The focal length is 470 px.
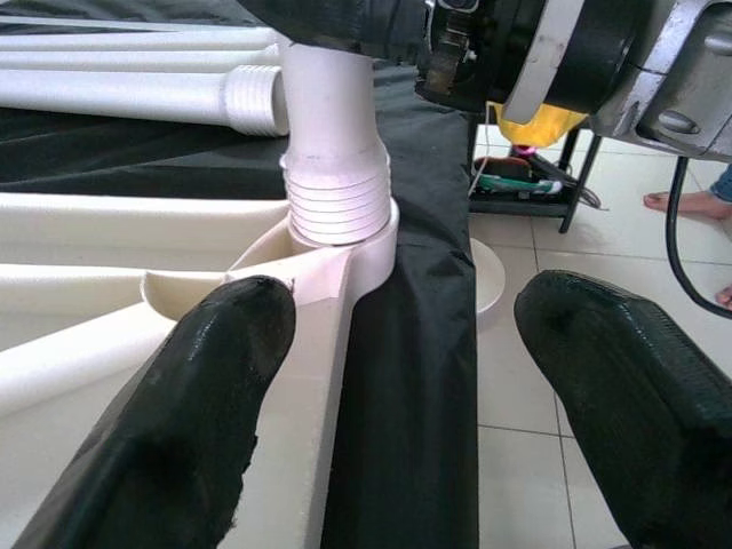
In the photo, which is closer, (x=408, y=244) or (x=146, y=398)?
(x=146, y=398)

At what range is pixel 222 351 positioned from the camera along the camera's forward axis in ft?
0.229

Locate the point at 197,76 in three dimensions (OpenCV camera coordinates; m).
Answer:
(-0.138, -0.158, 0.367)

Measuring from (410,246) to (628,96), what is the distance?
7.36 inches

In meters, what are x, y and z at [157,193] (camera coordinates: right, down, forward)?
(-0.158, -0.060, 0.342)

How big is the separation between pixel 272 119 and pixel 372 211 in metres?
0.151

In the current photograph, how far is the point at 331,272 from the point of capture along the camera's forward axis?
9.38 inches

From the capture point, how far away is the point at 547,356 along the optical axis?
93 millimetres

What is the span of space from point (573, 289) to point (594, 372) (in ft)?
0.048

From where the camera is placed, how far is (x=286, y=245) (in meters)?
0.256

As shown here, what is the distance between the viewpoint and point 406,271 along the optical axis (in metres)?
0.293

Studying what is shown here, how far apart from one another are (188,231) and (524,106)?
0.684ft

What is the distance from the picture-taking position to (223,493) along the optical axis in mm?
70

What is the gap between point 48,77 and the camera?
16.08 inches

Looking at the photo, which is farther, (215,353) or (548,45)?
(548,45)

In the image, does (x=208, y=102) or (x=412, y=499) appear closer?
(x=412, y=499)

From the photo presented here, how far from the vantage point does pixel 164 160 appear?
0.364 metres
